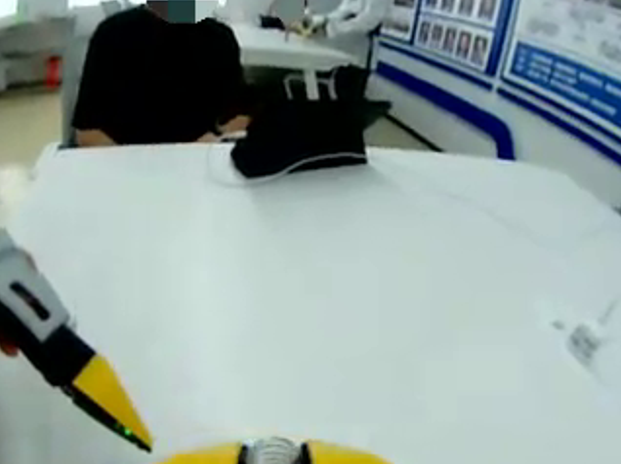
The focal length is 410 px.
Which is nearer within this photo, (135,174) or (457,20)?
(135,174)

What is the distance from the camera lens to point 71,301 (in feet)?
1.017

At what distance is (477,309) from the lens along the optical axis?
1.315 ft

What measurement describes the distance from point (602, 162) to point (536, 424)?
2.182m

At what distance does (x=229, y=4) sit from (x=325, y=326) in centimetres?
450.5

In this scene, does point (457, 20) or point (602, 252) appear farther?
point (457, 20)

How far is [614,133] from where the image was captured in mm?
1731

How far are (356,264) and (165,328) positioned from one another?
21.1 cm

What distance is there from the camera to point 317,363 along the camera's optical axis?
308mm

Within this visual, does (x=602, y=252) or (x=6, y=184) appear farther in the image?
(x=6, y=184)

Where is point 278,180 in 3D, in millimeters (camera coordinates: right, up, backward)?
(-45, 73, -574)

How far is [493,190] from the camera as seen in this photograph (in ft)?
2.309

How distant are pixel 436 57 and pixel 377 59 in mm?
1061

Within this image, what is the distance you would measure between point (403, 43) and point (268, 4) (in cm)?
157.4

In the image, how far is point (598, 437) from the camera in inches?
10.54

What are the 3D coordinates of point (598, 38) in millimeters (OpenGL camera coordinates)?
(1640, 1098, -1695)

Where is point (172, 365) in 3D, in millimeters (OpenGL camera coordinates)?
(-101, -99, -279)

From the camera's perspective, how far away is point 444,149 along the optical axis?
325.2 cm

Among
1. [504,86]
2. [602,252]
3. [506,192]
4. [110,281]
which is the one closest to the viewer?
[110,281]

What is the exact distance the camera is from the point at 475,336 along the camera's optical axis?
36.4 cm

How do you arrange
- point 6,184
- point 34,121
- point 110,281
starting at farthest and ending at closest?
point 34,121 > point 6,184 > point 110,281

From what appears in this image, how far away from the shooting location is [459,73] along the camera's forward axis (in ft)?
9.656

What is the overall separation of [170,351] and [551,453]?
1.044ft
